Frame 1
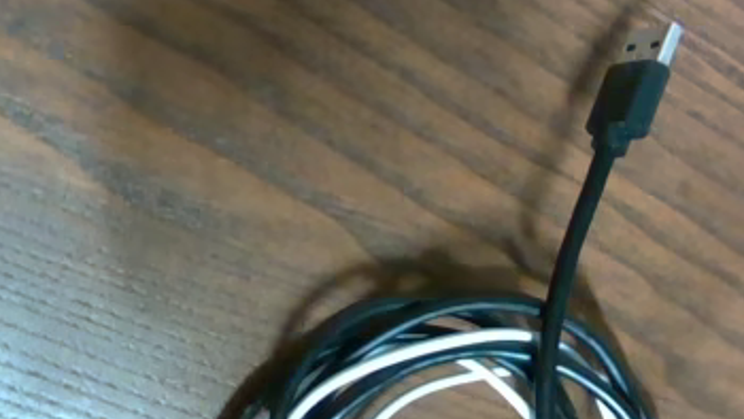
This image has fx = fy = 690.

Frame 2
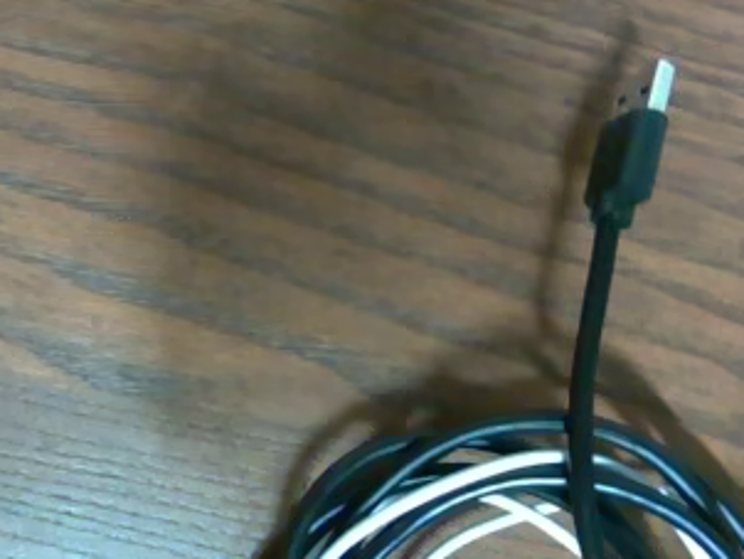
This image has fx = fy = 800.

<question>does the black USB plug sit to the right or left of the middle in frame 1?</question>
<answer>right</answer>
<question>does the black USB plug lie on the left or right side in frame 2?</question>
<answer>right</answer>
